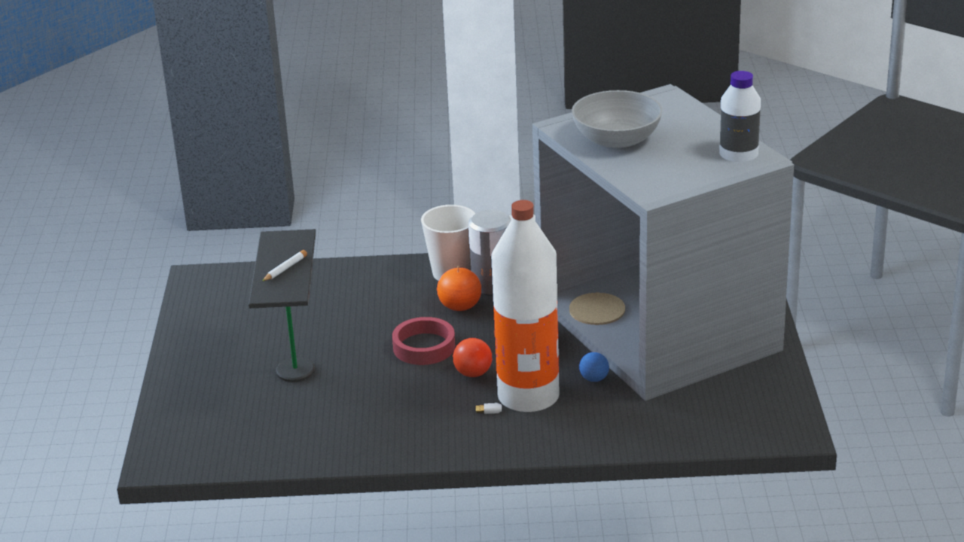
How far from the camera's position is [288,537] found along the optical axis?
10.995ft

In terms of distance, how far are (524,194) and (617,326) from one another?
6.051 feet

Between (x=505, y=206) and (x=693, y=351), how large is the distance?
1756 mm

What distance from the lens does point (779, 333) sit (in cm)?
257.4

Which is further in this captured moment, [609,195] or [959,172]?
[959,172]

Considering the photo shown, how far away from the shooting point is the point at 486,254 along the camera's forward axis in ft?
8.90

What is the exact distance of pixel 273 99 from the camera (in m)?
4.18

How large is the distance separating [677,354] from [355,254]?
184.8 centimetres

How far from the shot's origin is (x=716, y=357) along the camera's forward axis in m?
2.53

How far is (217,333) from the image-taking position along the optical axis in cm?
269.5

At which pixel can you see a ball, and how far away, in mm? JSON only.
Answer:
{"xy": [594, 366], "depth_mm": 2519}

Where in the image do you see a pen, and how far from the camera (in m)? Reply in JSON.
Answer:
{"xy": [285, 265], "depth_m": 2.485}

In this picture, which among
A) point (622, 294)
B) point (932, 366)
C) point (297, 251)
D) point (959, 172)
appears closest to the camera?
point (297, 251)

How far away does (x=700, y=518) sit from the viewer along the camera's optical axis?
10.993ft

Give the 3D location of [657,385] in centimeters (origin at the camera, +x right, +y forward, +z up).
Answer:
(24.9, 249.9, -16.3)

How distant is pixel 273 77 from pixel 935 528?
1849 millimetres

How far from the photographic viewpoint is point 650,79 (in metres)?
4.82

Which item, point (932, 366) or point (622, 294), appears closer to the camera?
point (622, 294)

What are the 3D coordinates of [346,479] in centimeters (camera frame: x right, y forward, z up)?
(-18.4, 238.2, -28.2)
